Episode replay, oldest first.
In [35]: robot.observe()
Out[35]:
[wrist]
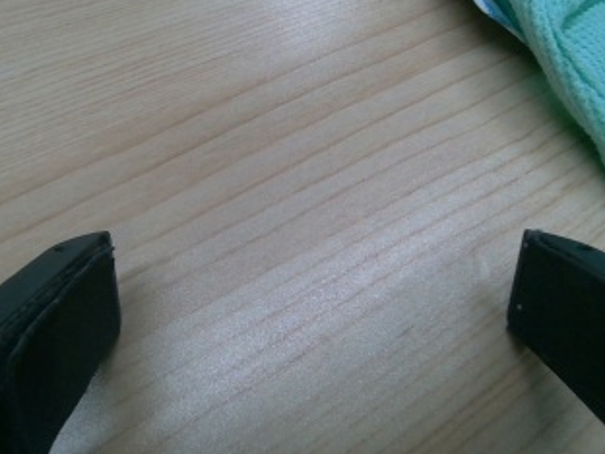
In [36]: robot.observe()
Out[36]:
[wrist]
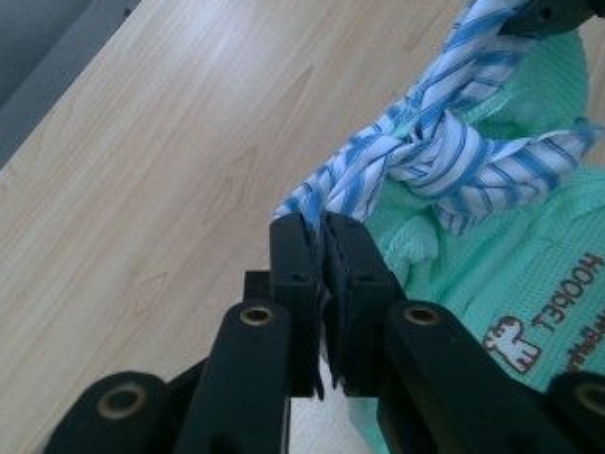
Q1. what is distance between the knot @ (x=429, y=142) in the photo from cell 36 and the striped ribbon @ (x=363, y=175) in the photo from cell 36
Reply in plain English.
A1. 2.0 cm

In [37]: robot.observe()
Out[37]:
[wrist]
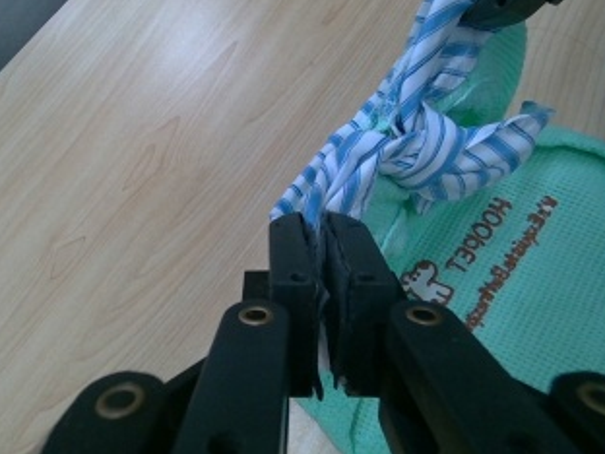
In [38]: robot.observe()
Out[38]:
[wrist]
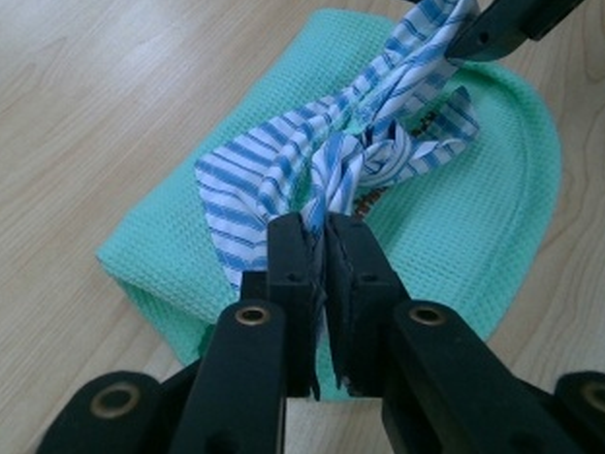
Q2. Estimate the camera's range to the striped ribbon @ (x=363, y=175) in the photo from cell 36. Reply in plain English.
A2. Depth: 9.6 cm.

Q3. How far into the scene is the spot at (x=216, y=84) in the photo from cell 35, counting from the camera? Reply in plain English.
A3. The camera is 13.0 cm from the spot at (x=216, y=84) in the photo from cell 35.

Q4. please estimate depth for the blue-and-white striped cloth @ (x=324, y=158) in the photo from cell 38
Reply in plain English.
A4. I'd estimate 13.2 cm.

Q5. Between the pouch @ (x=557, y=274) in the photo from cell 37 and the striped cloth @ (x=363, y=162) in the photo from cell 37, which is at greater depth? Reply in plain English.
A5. Looks like the pouch.

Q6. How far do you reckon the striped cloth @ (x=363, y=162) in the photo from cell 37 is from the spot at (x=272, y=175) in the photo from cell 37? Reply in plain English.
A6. Estimated: 14.8 cm.

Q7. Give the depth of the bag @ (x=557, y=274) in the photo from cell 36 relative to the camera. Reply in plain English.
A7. Looks like 21.1 cm.

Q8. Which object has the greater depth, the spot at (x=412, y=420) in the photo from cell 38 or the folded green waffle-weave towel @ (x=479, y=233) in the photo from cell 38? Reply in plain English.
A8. The more distant is the folded green waffle-weave towel @ (x=479, y=233) in the photo from cell 38.

